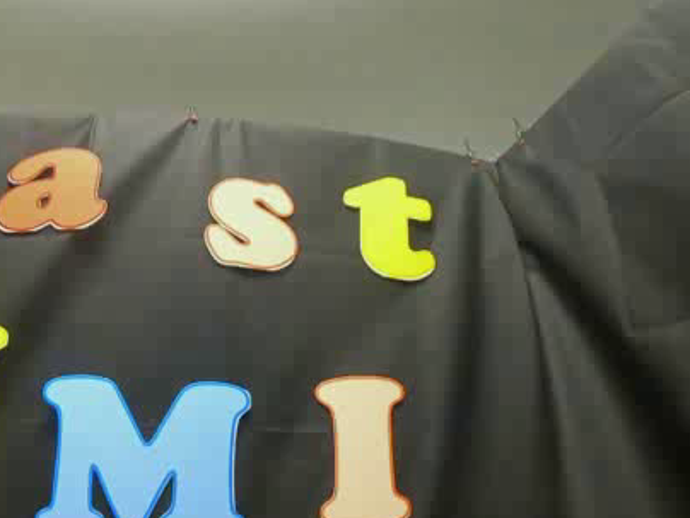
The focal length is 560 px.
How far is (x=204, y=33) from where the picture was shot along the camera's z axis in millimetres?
2154

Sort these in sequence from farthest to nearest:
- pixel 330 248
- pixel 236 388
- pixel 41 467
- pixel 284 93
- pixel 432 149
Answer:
1. pixel 284 93
2. pixel 432 149
3. pixel 330 248
4. pixel 236 388
5. pixel 41 467

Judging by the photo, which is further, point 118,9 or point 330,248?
point 118,9

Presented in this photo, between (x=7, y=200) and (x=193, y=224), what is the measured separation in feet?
1.303

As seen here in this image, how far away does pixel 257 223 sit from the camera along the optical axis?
1.139 m

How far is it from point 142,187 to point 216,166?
0.181 m

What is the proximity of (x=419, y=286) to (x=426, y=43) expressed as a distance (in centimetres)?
153.0

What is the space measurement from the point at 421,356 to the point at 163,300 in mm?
511

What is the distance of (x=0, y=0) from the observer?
1840 millimetres

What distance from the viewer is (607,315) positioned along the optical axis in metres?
0.945

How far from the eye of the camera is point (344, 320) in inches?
41.91

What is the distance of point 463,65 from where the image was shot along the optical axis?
2.275m

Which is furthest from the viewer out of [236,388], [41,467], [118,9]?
[118,9]

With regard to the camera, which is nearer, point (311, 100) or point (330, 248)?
point (330, 248)

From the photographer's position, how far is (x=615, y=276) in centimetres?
96.6

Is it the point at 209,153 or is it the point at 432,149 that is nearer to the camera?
the point at 209,153

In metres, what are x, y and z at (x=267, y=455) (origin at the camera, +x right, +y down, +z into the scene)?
(-0.123, 0.372, 0.860)

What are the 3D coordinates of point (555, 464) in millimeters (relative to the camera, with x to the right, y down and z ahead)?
(390, 361, 850)

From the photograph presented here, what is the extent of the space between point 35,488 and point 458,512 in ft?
2.450

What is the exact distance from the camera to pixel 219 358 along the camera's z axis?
3.068 ft

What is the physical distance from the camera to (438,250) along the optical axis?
49.88 inches

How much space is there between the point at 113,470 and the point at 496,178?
1.273 m

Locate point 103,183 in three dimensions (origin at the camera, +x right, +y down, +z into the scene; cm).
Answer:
(-49.5, -20.2, 108.7)
